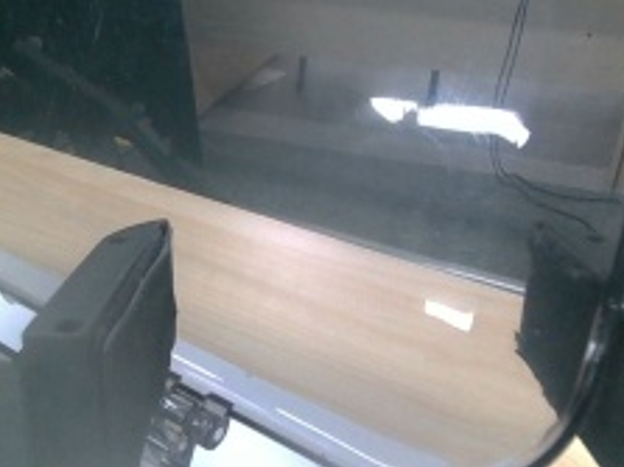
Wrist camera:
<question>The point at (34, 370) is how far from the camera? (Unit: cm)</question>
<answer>6.5 cm.</answer>
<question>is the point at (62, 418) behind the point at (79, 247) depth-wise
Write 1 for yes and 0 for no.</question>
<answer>0</answer>
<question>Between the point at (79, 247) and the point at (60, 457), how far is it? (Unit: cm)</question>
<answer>10.0 cm.</answer>
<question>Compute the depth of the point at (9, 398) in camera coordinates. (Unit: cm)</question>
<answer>6.0 cm.</answer>
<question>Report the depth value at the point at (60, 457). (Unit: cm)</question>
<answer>6.8 cm.</answer>
